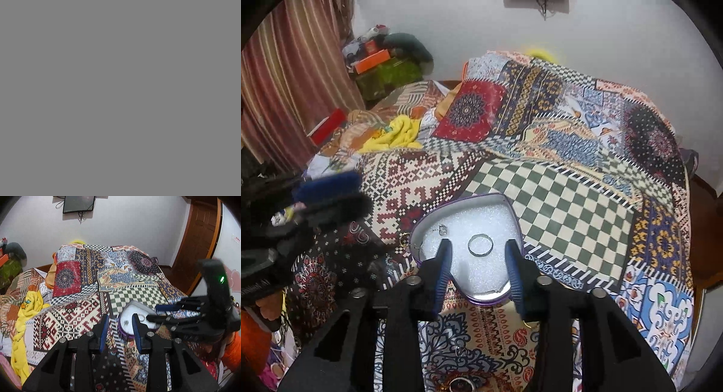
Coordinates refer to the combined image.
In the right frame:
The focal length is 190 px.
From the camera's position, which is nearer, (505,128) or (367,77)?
(505,128)

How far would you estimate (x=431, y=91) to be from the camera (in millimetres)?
820

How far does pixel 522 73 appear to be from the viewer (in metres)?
0.445

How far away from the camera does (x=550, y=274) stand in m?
0.159

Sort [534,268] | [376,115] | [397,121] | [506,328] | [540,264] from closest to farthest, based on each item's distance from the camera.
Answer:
[534,268] → [506,328] → [540,264] → [397,121] → [376,115]

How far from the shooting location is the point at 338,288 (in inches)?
6.01

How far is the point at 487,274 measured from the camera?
141mm

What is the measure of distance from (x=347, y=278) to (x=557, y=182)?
0.269 metres

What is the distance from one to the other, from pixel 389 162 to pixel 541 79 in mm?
478

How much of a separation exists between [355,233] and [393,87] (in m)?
1.200

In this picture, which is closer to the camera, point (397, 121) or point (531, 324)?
point (531, 324)

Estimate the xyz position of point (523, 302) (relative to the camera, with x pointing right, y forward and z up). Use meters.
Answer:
(0.020, 0.070, -0.044)

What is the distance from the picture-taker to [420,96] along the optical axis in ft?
2.738

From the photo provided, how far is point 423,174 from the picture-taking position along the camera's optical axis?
0.241 metres

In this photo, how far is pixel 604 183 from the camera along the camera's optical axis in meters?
0.197

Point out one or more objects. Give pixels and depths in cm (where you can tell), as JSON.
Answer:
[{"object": "heart-shaped purple box", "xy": [494, 217], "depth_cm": 17.1}, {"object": "silver ring", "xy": [480, 245]}, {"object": "bedspread", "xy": [557, 187], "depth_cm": 20.3}, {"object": "small earring", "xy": [441, 230], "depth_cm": 17.0}]

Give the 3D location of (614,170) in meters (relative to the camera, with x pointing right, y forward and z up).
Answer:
(0.217, 0.230, 0.045)

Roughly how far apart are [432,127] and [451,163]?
36.0cm
